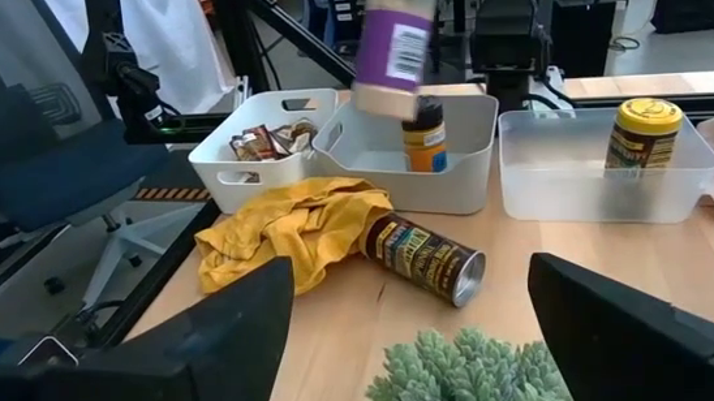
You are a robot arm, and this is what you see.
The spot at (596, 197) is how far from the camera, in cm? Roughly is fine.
I'd estimate 39 cm.

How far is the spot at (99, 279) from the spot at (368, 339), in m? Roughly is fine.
1.65 m

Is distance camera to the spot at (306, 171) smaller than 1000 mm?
Yes.

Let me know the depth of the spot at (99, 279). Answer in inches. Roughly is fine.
I'd say 65 in.

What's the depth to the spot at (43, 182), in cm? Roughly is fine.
It's roughly 146 cm from the lens.

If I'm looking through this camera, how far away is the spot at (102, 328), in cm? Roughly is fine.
It's roughly 41 cm from the lens.

